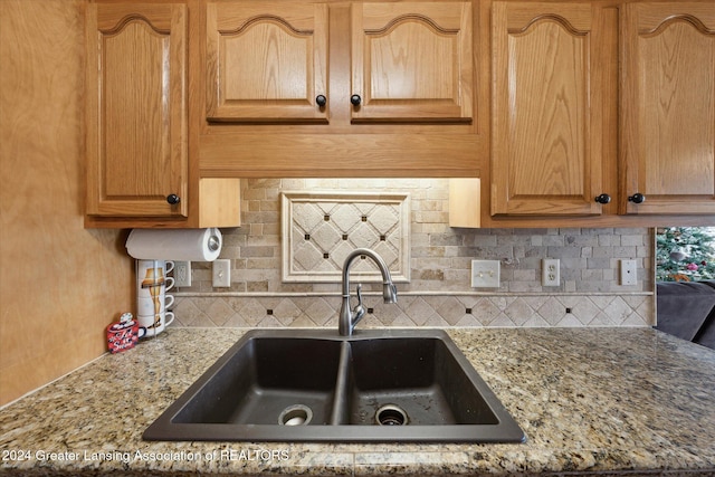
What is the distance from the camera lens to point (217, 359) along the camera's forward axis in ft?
3.39

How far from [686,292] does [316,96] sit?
6.42 feet

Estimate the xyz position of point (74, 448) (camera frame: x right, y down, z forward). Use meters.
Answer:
(-0.56, 0.42, 0.63)

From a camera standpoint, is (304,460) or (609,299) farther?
(609,299)

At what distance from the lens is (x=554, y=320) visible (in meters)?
1.31

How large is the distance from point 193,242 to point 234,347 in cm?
39

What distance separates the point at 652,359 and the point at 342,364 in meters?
1.00

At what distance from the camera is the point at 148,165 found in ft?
3.20

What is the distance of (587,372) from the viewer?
36.5 inches

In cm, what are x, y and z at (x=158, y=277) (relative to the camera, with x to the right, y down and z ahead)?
(-75, 15, 119)

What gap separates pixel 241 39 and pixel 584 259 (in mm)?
1516

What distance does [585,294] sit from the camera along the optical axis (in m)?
1.31

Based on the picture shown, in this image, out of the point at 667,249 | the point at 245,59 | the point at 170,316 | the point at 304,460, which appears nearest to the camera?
the point at 304,460

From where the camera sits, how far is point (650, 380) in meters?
0.88

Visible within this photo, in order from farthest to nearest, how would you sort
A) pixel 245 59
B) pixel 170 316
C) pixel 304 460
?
pixel 170 316 → pixel 245 59 → pixel 304 460

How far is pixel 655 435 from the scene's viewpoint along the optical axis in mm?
655

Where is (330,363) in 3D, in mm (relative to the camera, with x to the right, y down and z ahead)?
(-100, 456, 1149)

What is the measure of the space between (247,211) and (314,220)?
0.28 m

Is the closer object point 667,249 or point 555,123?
point 555,123

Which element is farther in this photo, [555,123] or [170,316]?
[170,316]

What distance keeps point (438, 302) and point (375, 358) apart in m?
0.35

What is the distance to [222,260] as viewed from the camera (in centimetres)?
131

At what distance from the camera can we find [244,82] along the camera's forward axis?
0.98 meters
